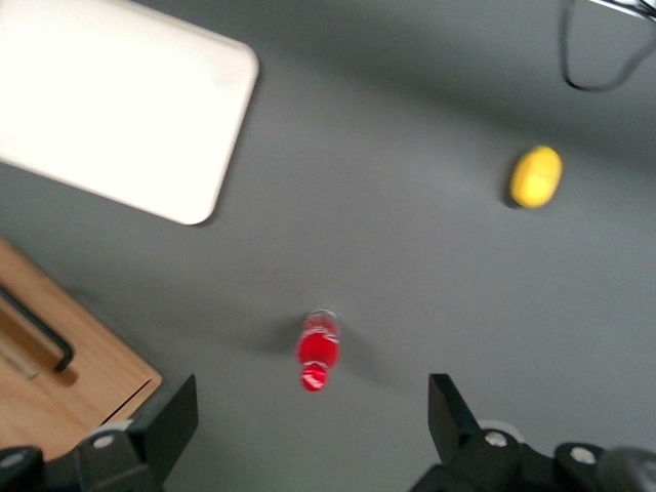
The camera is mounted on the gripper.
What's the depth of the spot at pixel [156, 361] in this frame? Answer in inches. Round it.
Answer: 24
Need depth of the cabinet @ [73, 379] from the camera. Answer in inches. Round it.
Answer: 19
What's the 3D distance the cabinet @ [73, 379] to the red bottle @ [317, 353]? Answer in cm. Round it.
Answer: 31
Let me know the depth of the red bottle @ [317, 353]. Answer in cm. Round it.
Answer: 47
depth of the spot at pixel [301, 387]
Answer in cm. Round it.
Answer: 63
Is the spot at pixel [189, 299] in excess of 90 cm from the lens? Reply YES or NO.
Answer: NO
